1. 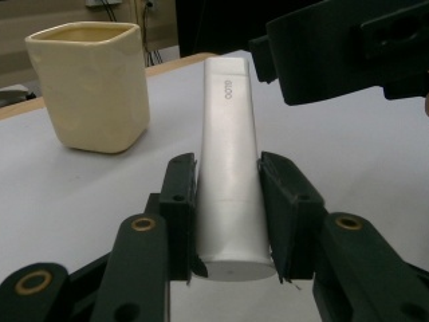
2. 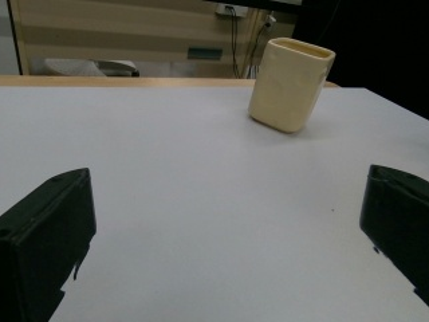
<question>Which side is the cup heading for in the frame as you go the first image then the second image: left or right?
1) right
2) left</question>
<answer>1</answer>
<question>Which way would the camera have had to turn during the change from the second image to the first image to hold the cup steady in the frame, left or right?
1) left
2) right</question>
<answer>1</answer>
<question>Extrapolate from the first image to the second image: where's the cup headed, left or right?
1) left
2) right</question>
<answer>2</answer>
